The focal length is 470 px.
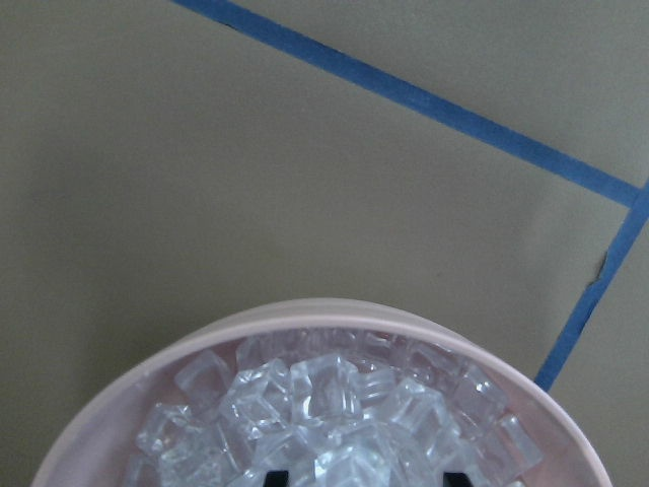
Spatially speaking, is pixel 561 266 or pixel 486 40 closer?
pixel 486 40

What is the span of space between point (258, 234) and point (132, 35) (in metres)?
0.105

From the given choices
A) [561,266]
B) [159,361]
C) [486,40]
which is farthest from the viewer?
[561,266]

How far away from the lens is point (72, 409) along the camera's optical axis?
0.246m

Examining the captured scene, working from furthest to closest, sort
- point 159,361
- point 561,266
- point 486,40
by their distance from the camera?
point 561,266
point 486,40
point 159,361

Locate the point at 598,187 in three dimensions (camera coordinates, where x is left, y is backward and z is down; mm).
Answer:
(-131, -224, -26)

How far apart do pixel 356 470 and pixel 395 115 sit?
150mm

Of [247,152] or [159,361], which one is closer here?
[159,361]

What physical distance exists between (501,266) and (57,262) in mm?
218

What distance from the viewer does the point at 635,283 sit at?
0.234 meters

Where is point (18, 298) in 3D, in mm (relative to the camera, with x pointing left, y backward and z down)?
(153, -233, 28)

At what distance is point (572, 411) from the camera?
0.249 metres

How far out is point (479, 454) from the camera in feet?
0.617

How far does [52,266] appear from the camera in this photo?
230 millimetres

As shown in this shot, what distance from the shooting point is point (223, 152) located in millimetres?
219

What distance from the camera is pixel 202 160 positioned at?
220mm

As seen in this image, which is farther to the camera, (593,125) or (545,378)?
(545,378)

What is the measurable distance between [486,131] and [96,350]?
22.0cm

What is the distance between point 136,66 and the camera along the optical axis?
0.211 meters

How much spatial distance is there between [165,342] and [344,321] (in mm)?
139

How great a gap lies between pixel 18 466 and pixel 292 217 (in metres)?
0.203

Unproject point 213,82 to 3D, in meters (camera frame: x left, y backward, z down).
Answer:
(0.051, -0.213, -0.072)

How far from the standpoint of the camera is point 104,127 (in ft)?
0.711
